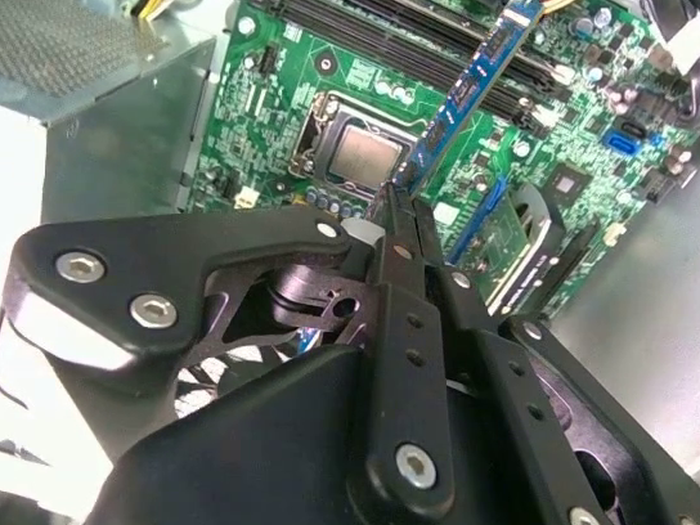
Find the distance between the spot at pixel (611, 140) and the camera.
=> 0.260 m.
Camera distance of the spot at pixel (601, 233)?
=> That's 0.296 m.
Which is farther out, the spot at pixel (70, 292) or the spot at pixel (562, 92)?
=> The more distant is the spot at pixel (562, 92).
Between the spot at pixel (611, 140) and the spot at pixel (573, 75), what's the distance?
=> Somewhere around 0.050 m.
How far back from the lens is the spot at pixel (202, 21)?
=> Somewhere near 0.264 m.
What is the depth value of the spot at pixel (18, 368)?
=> Looks like 0.077 m.
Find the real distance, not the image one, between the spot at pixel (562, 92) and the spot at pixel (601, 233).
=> Estimated: 0.098 m.
